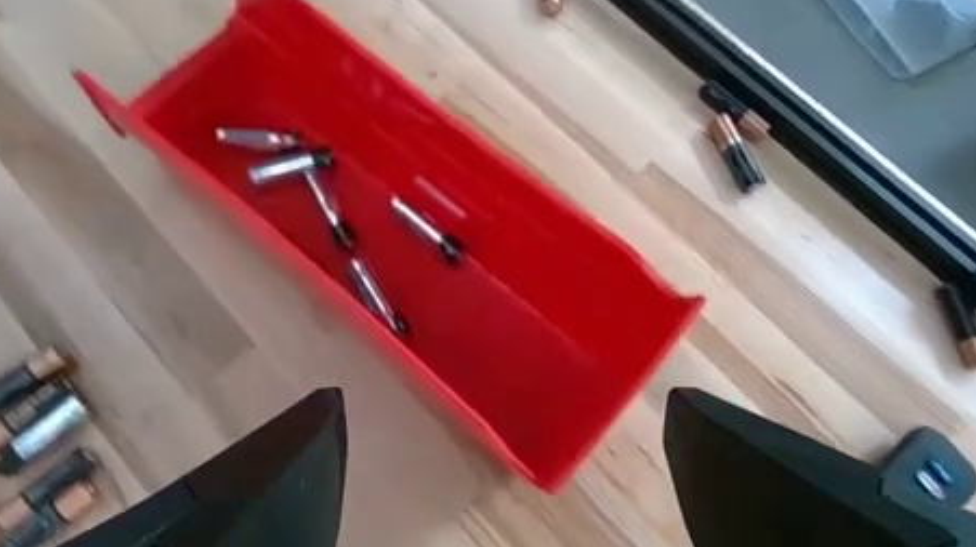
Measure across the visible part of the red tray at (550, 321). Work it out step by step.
Actual span: about 9.8 cm
Opposite edges: (315, 286), (451, 115)
Span in the image = sqrt((451 - 315)^2 + (286 - 115)^2) = 218 px
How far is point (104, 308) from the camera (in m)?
0.381
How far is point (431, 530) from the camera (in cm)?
35.1
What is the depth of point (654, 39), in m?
0.460
